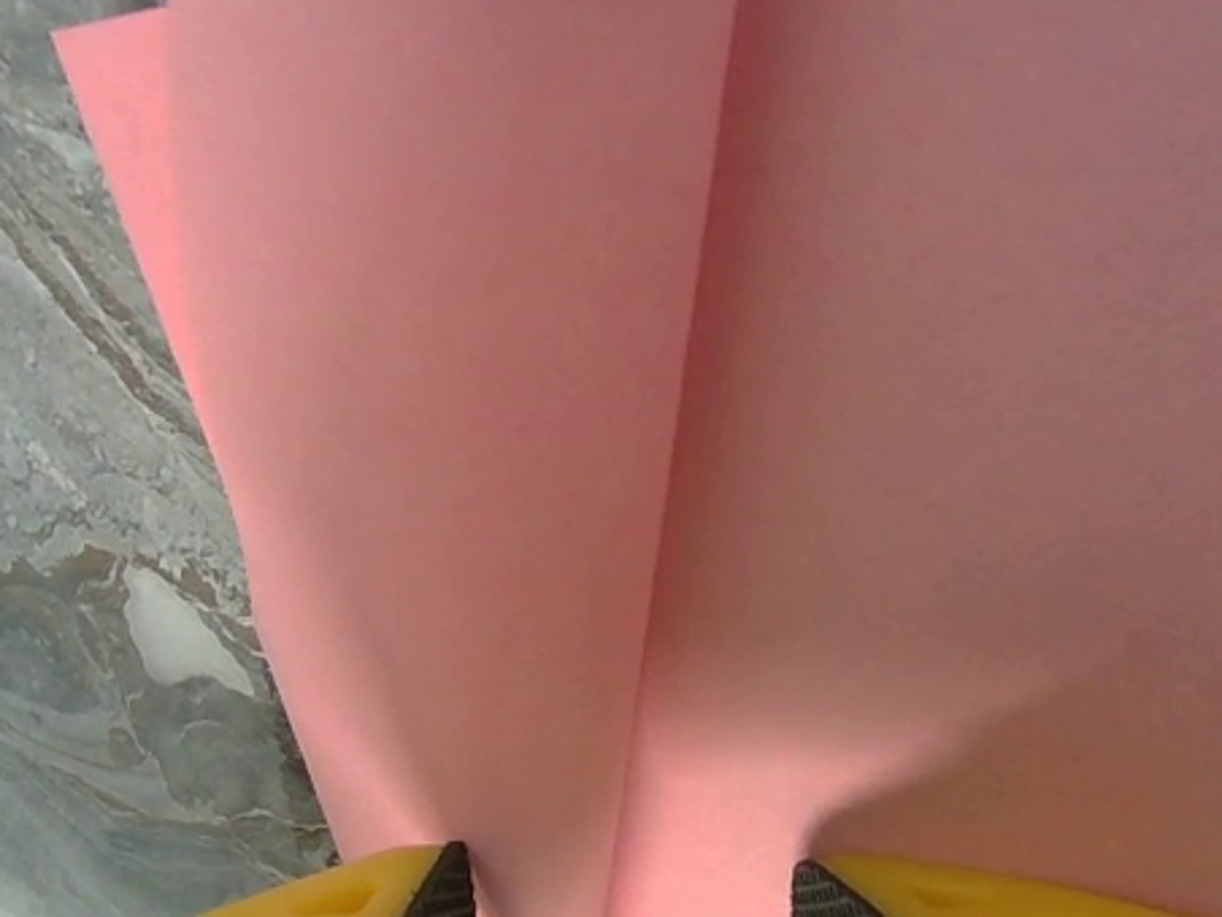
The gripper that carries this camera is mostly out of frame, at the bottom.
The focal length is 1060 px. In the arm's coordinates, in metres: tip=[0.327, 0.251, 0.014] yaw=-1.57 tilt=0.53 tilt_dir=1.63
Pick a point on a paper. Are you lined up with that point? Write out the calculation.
Paper: pixel (1058, 436)
Going straight down, the gripper lands at: (681, 851)
Offset right in the picture ≈ 0.026 m
Offset up in the picture ≈ 0.047 m
Picture right, in the arm's axes = (cos(yaw), sin(yaw)) = (cos(-1.57), sin(-1.57)) = (0.001, -1.000)
Picture up, in the arm's axes = (-sin(yaw), cos(yaw)) = (1.000, 0.001)
Move = offset right × picture right + offset up × picture up = 0.026 × (0.001, -1.000) + 0.047 × (1.000, 0.001) = (0.047, -0.026) m
Goal = tip + move = (0.327, 0.251) + (0.047, -0.026) = (0.374, 0.225) m
Length of the move = √(0.047² + (-0.026)²) = 0.054 m
Lined up (within 0.02 m)? 0.054 ≥ 0.02, so no
